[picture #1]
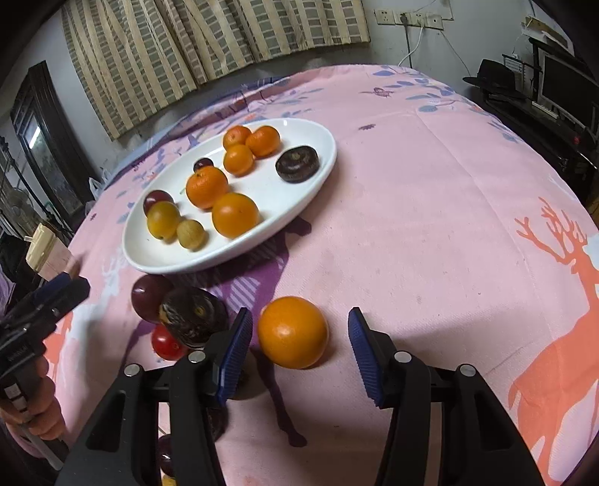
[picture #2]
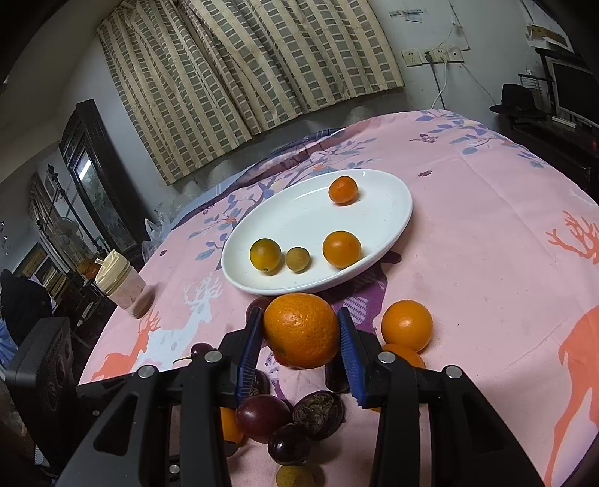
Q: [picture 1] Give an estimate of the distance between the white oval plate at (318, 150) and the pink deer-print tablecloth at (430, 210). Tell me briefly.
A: Best guess: 13.2cm.
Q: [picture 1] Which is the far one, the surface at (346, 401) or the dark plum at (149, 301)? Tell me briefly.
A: The dark plum at (149, 301) is further.
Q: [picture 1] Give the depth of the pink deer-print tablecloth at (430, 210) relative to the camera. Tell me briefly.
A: Depth: 15.7cm.
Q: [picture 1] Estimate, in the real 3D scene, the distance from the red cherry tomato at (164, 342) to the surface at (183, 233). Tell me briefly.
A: About 9.4cm, straight-line.
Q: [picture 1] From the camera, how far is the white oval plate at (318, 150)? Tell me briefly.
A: Around 22.7cm.
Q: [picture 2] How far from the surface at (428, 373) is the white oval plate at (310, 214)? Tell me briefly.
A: 30.5cm
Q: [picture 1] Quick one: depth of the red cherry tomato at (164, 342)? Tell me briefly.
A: 12.7cm.
